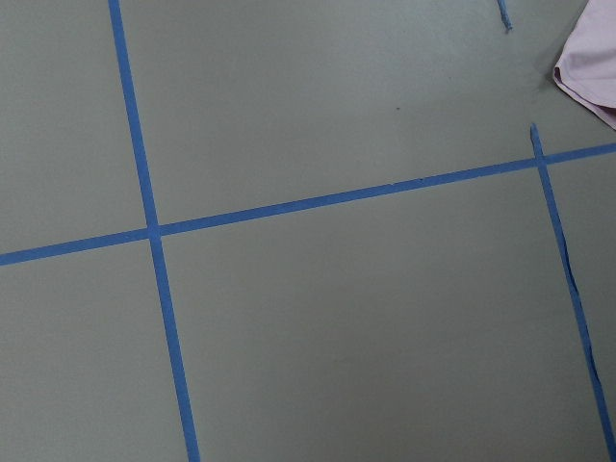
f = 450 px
Of point (x=569, y=95) and point (x=103, y=354), nearest the camera position is point (x=103, y=354).
The actual distance between point (x=221, y=325) and point (x=48, y=64) is close to 29.4 centimeters.
The camera's distance to point (x=403, y=416) comes out to 42.8 centimeters.
The camera's distance to point (x=48, y=64) comes out to 41.9 centimeters.
Point (x=221, y=325) sits 41.5 centimeters from the camera.
